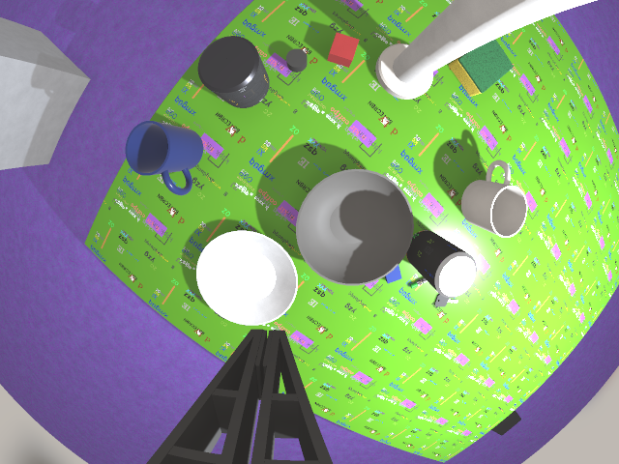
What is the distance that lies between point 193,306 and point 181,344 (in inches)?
44.59

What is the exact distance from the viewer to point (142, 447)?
66.23 inches

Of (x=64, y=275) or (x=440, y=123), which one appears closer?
(x=440, y=123)

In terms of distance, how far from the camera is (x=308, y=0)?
33.9cm

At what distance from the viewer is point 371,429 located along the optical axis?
1.857 feet

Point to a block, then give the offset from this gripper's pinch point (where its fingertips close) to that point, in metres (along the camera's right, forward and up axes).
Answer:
(394,275), offset (0.152, 0.356, -0.034)

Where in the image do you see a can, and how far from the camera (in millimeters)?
[234,72], 272 millimeters

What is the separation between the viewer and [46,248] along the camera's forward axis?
1202mm

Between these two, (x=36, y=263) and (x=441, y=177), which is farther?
(x=36, y=263)

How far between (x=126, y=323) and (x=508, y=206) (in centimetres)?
177.4

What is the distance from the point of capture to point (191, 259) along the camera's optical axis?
442 millimetres

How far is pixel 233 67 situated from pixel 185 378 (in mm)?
1710

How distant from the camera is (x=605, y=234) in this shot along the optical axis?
45.3cm

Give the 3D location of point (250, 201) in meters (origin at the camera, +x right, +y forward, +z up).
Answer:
(-0.091, 0.420, 0.047)

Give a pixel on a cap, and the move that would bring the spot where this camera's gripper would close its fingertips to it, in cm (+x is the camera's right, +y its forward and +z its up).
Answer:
(296, 60), offset (-0.5, 26.0, 28.0)

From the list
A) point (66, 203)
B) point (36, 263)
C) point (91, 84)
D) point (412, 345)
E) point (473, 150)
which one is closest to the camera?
point (473, 150)

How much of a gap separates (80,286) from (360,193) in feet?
5.639

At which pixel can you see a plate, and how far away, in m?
(247, 277), 0.448 m

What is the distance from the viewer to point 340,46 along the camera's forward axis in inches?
13.12

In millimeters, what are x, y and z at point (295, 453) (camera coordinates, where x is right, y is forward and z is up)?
(-105, 1639, -1659)

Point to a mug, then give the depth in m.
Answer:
(155,148), 0.356 m

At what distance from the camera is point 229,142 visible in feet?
1.302

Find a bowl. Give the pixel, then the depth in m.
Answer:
(354, 227), 0.430 m
